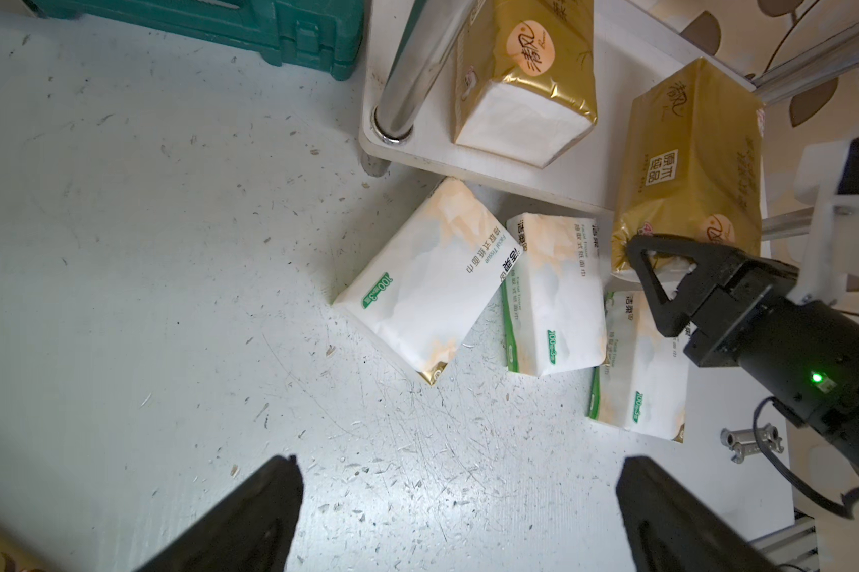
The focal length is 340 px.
Question: i need the depth for the white tissue pack at x=417, y=298
(in mm) Use a full sentence.
Answer: The picture puts the white tissue pack at x=417, y=298 at a depth of 240 millimeters.

Question: How far ahead along the tool axis is the green tool case at x=296, y=21 from the TCP? (in mm) Use a full sentence.
Answer: Moving straight along its axis, the tool tip reaches the level of the green tool case at x=296, y=21 after 221 millimeters.

Question: In this picture, the white tissue pack at x=417, y=298 is left of the gripper or right? Use a full sentence.
Answer: The white tissue pack at x=417, y=298 lies to the gripper's left.

